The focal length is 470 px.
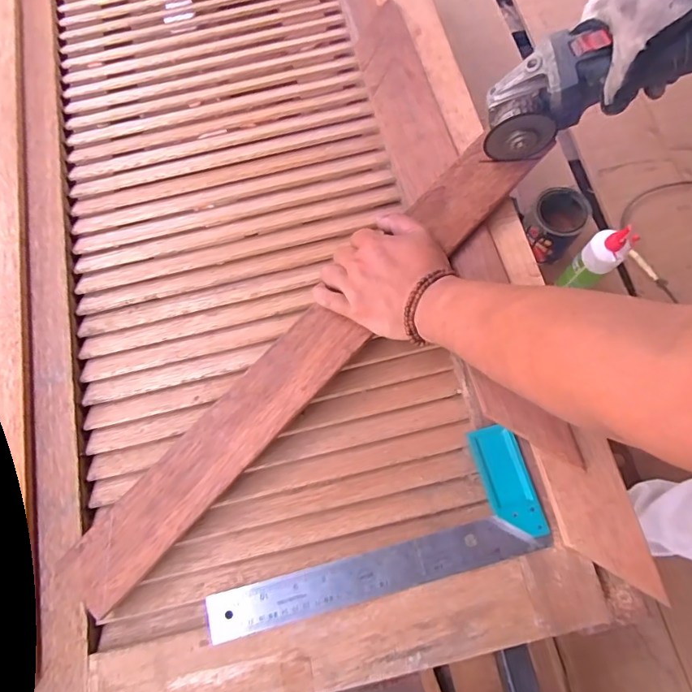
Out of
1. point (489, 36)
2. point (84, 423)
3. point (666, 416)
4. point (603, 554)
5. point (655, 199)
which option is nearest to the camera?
point (666, 416)

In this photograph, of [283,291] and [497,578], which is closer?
[497,578]

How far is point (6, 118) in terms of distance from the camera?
1.805 ft

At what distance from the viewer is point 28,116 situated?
553 millimetres

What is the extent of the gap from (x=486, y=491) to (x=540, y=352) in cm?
22.4

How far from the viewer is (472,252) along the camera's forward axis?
47.4 centimetres

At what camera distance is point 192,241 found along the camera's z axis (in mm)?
527

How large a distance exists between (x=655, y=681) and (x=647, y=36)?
976mm

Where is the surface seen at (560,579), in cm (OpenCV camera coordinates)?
(18.5, 20.2, 40.5)

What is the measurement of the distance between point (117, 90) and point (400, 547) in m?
0.626

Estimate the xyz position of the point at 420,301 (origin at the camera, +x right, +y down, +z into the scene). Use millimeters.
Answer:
(65, -38, 405)

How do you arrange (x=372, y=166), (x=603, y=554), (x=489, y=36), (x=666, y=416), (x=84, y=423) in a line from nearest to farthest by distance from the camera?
(x=666, y=416)
(x=603, y=554)
(x=84, y=423)
(x=372, y=166)
(x=489, y=36)

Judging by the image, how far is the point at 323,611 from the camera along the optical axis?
40.1 centimetres

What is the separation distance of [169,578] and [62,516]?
4.47 inches

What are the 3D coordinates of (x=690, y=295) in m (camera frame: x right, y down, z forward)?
(0.728, -0.107, 0.987)

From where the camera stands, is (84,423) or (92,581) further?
(84,423)

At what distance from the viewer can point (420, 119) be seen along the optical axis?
20.67 inches

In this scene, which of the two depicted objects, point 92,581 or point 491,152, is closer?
point 92,581

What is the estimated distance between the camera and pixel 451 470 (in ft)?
1.462

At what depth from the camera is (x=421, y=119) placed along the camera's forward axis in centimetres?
52.5

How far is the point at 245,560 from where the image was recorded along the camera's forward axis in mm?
429

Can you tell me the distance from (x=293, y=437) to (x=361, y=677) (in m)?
0.209

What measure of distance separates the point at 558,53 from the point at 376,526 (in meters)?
0.459
